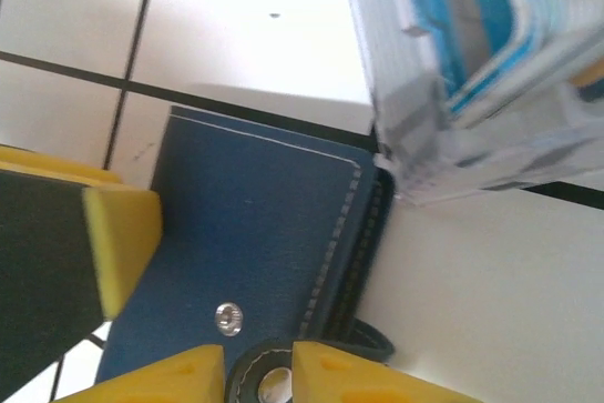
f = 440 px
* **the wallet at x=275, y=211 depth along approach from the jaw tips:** 1.2 inches
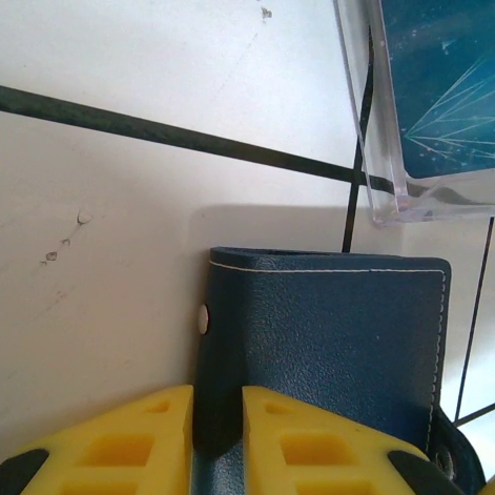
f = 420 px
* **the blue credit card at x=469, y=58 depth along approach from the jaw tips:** 1.6 inches
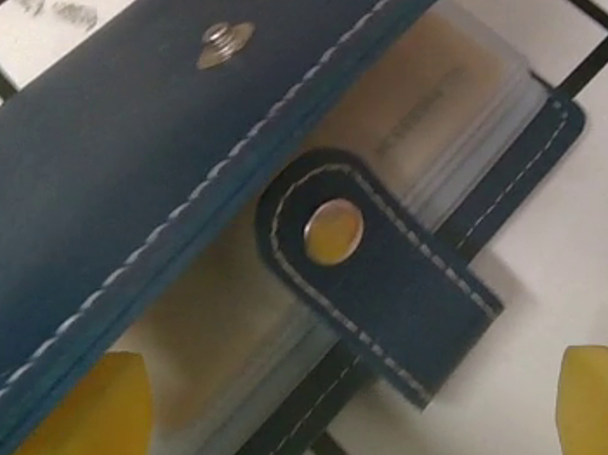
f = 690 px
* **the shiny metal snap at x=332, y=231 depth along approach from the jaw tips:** 0.8 inches
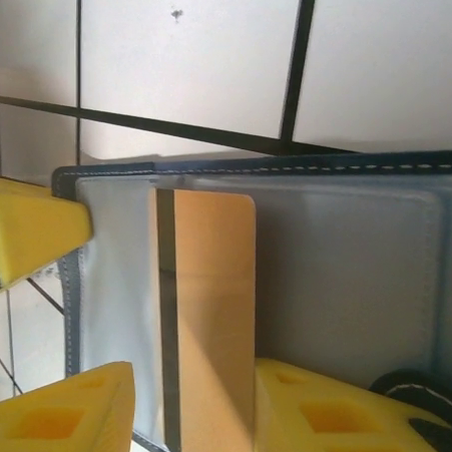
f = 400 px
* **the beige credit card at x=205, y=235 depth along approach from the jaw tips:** 0.4 inches
